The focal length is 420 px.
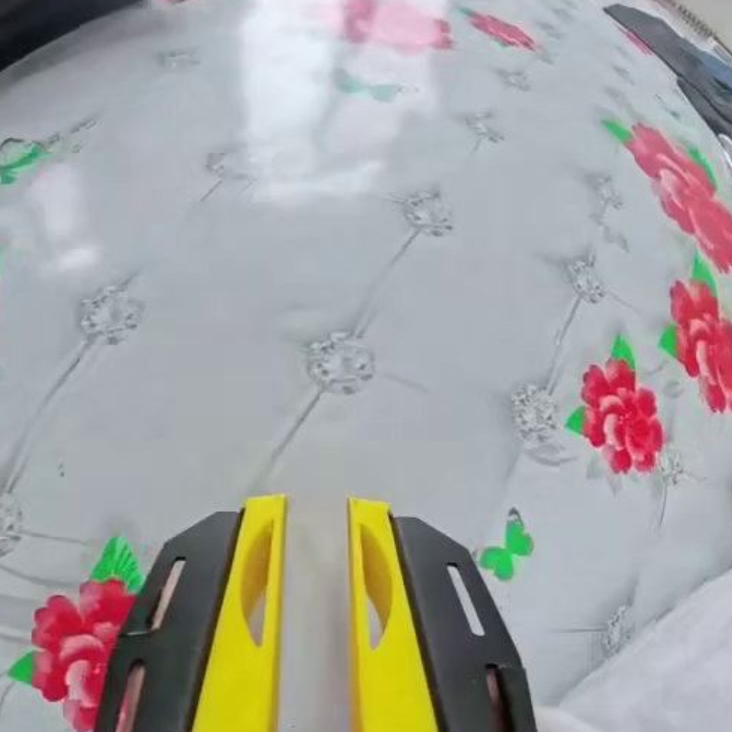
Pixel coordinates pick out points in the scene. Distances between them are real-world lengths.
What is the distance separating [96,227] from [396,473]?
208 mm

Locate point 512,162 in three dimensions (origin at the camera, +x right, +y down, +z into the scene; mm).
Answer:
(109, -158, 303)

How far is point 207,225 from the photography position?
220 mm

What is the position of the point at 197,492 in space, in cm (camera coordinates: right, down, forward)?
(-7.6, 5.4, 17.3)

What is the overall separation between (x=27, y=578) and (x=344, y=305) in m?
0.207

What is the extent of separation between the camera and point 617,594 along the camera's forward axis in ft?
0.673

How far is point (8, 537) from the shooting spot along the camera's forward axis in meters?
0.140

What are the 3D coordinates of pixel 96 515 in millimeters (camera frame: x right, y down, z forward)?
(-122, 60, 156)

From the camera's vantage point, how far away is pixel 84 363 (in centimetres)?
17.8

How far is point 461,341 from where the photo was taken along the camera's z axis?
0.235m

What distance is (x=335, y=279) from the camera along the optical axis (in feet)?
0.746

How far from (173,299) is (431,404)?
140mm

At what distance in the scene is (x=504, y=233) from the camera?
0.273 metres

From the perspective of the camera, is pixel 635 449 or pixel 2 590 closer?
pixel 2 590

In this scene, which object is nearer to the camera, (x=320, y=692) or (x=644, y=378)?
(x=320, y=692)

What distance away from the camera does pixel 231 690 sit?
0.054m

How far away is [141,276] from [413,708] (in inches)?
8.57

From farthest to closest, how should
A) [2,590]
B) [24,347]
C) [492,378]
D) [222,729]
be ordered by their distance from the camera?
[492,378], [24,347], [2,590], [222,729]

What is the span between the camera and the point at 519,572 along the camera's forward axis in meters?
0.196

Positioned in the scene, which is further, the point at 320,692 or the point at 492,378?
the point at 492,378

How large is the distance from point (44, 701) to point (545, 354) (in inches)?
13.07

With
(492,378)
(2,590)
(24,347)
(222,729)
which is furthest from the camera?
(492,378)

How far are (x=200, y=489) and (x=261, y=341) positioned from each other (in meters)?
0.077
